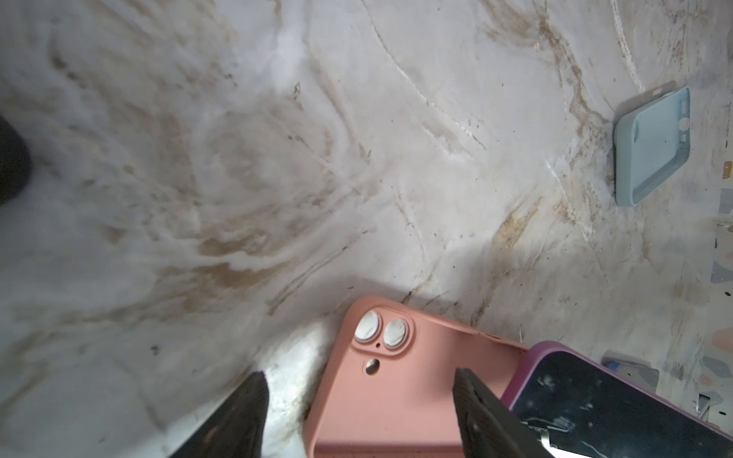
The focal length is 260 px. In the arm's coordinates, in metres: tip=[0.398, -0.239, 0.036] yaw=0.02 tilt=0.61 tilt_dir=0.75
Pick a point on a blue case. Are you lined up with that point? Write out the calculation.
Blue case: at (649, 145)
Where the gripper would land if lowered straight down: (336, 361)
Offset right in the image ~ 0.318 m
Offset up in the image ~ 0.124 m
Image right, in the arm's axes = (cos(yaw), sin(yaw)) = (cos(0.02), sin(0.02)) = (1.000, 0.020)
Image up, in the arm's axes = (-sin(yaw), cos(yaw)) = (-0.020, 1.000)
Move = offset right * image right + offset up * image up = 0.318 * (1.000, 0.020) + 0.124 * (-0.020, 1.000) = (0.316, 0.130) m
New position = tip + move = (0.398, -0.239) + (0.316, 0.130) = (0.714, -0.109) m
Length of the move = sqrt(0.316**2 + 0.130**2) = 0.342 m
Lined up (within 0.02 m)? 0.342 >= 0.02, so no
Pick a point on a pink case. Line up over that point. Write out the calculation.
Pink case: at (396, 395)
Where the gripper would land if lowered straight down: (336, 361)
Offset right in the image ~ 0.034 m
Offset up in the image ~ -0.029 m
Image right, in the arm's axes = (cos(yaw), sin(yaw)) = (cos(0.02), sin(0.02)) = (1.000, 0.020)
Image up, in the arm's axes = (-sin(yaw), cos(yaw)) = (-0.020, 1.000)
Move = offset right * image right + offset up * image up = 0.034 * (1.000, 0.020) + (-0.029) * (-0.020, 1.000) = (0.035, -0.028) m
New position = tip + move = (0.398, -0.239) + (0.035, -0.028) = (0.433, -0.267) m
Length of the move = sqrt(0.035**2 + (-0.028)**2) = 0.045 m
Lined up already (within 0.02 m)? 0.045 >= 0.02, so no
